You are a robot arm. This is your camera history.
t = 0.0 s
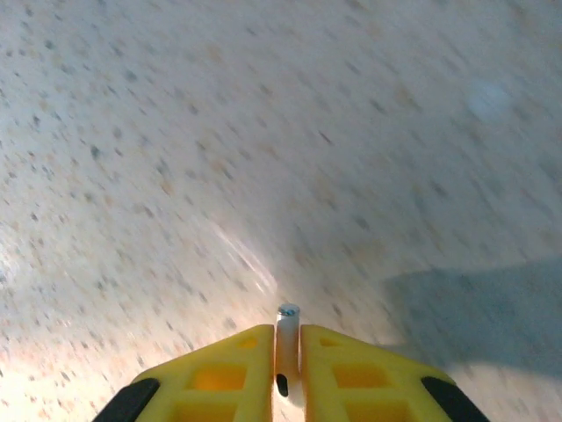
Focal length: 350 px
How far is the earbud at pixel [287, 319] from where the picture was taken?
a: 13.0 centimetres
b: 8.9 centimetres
b
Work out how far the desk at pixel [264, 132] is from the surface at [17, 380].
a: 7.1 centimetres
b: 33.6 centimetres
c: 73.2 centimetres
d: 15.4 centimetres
d
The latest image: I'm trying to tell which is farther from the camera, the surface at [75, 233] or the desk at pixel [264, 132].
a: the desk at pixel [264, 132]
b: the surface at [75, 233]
b
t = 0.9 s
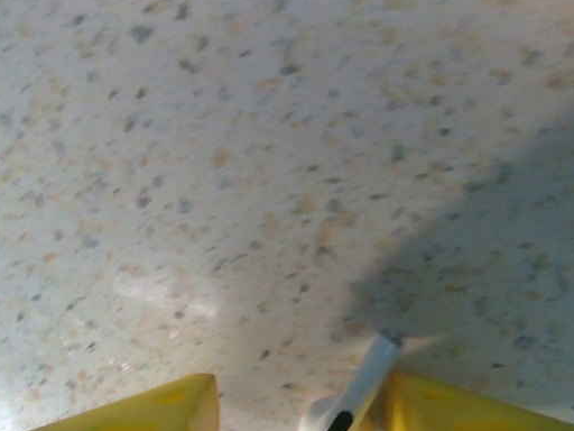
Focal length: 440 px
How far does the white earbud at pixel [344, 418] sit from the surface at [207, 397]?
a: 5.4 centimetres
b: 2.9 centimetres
b
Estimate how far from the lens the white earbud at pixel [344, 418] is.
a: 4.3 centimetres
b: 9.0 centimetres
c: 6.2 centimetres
b
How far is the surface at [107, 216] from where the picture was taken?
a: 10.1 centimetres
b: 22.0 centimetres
a
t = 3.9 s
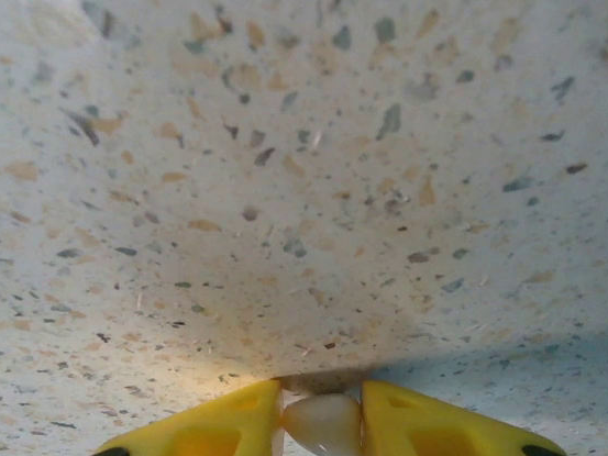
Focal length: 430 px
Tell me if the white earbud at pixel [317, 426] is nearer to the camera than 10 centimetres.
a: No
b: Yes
b
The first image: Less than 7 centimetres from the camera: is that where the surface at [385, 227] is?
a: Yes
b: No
b
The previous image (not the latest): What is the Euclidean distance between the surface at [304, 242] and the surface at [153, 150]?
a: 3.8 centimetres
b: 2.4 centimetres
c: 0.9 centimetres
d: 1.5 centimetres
a
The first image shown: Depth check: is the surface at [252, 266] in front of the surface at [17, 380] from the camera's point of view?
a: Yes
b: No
a
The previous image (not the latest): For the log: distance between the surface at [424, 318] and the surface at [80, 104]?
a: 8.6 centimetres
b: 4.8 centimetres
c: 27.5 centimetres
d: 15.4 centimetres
a
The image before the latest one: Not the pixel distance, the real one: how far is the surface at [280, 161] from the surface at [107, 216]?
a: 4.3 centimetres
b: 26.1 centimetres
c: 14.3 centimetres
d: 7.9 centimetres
a
